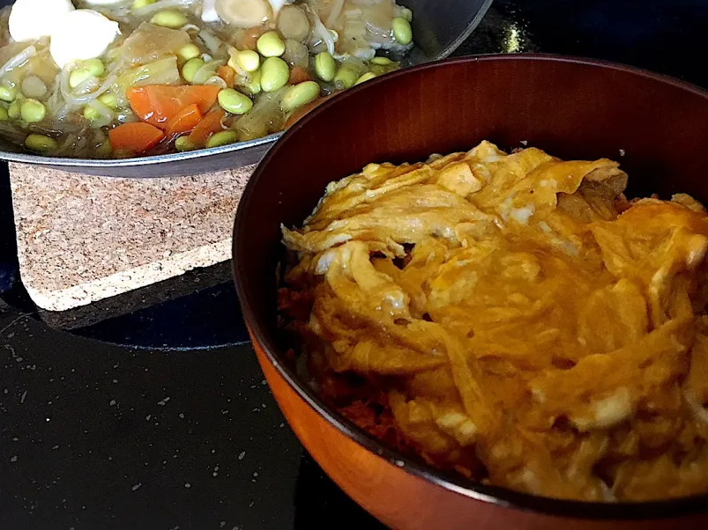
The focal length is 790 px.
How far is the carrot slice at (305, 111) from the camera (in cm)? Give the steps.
Edge pixels: (284, 129), (329, 96)
Physical span ~ 2.3 cm
Span in pixels = sqrt((329 - 284)**2 + (129 - 96)**2) = 56 px
Depth = focal length * physical span / span in pixels = 790 * 2.3 / 56 = 32.4 cm
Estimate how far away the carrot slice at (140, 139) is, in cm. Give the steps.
Edge pixels: (108, 138), (164, 134)
Physical span ~ 2.3 cm
Span in pixels = sqrt((164 - 108)**2 + (138 - 134)**2) = 56 px
Depth = focal length * physical span / span in pixels = 790 * 2.3 / 56 = 32.4 cm
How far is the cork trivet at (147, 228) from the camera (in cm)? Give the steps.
Edge pixels: (7, 165), (255, 167)
Physical span ~ 9.5 cm
Span in pixels = sqrt((255 - 7)**2 + (167 - 165)**2) = 248 px
Depth = focal length * physical span / span in pixels = 790 * 9.5 / 248 = 30.3 cm
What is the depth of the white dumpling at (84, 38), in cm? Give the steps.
Edge pixels: (50, 35), (117, 35)
Physical span ~ 2.9 cm
Span in pixels = 117 - 50 = 67 px
Depth = focal length * physical span / span in pixels = 790 * 2.9 / 67 = 34.2 cm
